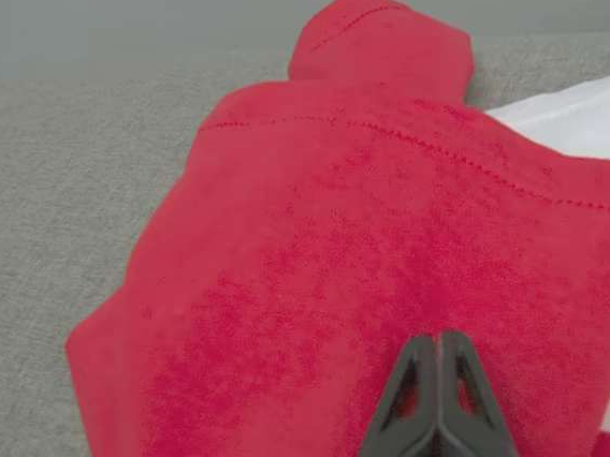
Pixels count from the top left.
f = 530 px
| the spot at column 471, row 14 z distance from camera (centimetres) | 51.3 |
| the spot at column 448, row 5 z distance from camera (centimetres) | 51.7 |
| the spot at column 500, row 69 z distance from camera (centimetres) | 17.8 |
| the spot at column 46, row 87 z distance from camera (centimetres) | 33.4 |
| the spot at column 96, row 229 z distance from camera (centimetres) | 21.7 |
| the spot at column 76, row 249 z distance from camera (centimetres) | 21.5 |
